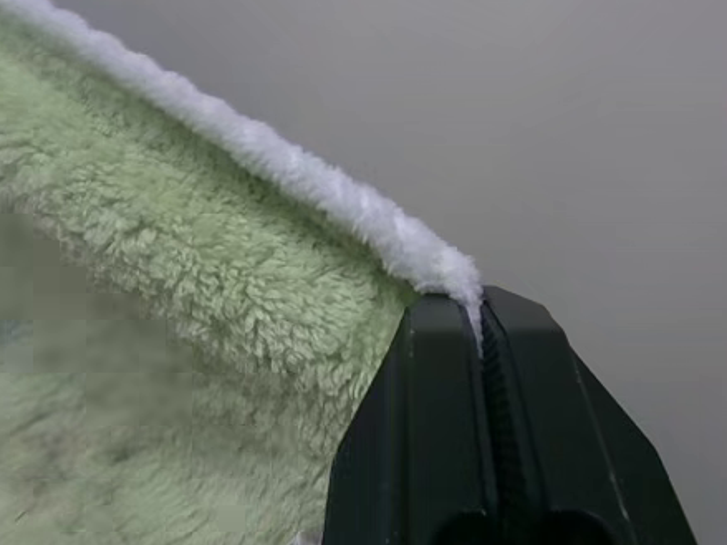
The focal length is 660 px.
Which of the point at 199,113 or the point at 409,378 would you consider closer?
the point at 409,378

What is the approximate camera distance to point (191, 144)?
4.20 inches

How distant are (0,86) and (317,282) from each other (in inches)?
2.64

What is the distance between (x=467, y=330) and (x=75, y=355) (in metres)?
0.088

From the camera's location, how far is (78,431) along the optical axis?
13.5 centimetres

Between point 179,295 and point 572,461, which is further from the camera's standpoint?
point 179,295

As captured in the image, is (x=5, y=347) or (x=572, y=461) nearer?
(x=572, y=461)

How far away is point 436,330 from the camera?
8.1cm

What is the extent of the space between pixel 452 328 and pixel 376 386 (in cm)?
1.2

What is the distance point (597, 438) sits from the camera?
0.067 metres

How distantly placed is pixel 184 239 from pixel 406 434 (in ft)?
0.171

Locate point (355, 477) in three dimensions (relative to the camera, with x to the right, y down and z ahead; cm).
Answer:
(-0.1, 2.1, 6.9)

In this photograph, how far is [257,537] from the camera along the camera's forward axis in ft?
0.379

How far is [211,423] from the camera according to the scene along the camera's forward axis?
0.121 metres

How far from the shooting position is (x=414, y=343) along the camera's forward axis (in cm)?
7.9

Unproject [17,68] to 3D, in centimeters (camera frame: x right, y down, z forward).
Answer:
(-6.2, -3.6, 11.7)

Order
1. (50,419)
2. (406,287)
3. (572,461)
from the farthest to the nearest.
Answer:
(50,419) → (406,287) → (572,461)

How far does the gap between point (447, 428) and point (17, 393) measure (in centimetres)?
10.9

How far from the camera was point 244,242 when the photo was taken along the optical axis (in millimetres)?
102

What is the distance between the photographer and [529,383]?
0.234 ft

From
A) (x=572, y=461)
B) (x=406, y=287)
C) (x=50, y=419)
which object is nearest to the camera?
(x=572, y=461)

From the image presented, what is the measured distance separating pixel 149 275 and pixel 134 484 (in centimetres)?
5.0

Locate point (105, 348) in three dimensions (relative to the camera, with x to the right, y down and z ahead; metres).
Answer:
(-0.050, 0.015, 0.130)
